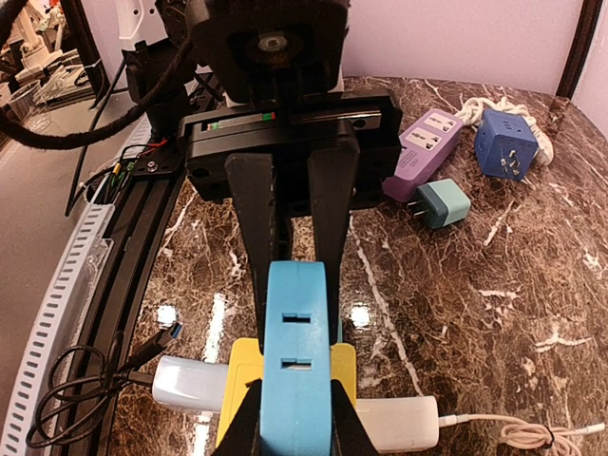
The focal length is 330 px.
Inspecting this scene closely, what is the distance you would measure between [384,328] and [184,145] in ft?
0.635

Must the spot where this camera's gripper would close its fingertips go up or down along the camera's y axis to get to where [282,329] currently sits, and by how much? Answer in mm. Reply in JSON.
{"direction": "up", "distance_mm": 27}

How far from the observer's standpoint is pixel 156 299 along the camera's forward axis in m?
0.268

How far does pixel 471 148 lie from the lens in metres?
0.373

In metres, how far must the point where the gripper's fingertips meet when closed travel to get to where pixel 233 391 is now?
0.041

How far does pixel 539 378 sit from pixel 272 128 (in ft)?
0.879

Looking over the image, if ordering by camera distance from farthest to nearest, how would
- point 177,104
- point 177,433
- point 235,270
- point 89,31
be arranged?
point 89,31 > point 177,104 > point 235,270 > point 177,433

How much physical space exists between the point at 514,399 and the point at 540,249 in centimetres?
16.0

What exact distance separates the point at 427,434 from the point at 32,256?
1.401 ft

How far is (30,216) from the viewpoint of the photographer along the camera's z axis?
35.5 centimetres

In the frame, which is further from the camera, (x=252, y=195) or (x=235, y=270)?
(x=235, y=270)

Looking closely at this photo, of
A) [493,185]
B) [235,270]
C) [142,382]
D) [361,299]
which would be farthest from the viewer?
[493,185]

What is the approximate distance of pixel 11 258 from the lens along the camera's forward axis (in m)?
0.307

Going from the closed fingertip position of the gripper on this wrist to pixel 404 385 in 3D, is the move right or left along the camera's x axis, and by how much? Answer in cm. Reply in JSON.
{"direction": "right", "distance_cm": 7.9}

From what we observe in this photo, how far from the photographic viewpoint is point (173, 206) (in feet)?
1.122

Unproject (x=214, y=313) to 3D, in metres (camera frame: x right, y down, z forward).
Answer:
(-0.066, 0.069, 0.257)

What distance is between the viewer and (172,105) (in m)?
0.382

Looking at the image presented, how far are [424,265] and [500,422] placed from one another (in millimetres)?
149

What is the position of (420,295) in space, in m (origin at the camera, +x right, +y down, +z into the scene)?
(0.104, 0.055, 0.253)

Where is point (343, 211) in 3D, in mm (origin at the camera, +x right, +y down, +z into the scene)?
(18, -6, 119)

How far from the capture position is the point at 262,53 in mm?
73

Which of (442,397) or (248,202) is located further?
(442,397)

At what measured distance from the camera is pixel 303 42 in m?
0.071

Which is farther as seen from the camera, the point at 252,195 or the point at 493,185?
the point at 493,185

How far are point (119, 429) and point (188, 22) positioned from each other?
0.266 metres

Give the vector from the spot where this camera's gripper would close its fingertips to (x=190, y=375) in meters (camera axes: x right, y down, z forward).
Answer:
(-0.053, 0.022, 0.054)

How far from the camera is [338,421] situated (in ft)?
0.229
